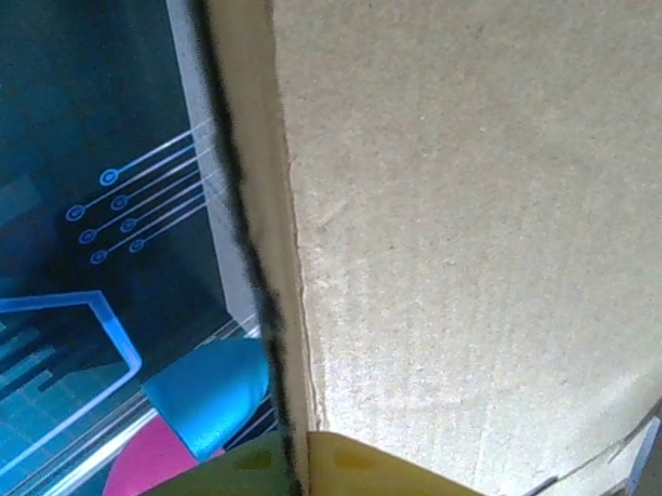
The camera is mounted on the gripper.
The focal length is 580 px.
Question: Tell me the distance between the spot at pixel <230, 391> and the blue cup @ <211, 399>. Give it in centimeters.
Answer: Approximately 1.7 centimetres.

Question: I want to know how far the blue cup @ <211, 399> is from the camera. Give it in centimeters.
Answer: Approximately 45.3 centimetres.

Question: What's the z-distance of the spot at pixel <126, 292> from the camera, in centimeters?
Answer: Approximately 62.4 centimetres.

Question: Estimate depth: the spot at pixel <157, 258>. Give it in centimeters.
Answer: Approximately 62.4 centimetres.

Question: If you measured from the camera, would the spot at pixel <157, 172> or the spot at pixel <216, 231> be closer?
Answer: The spot at pixel <157, 172>.

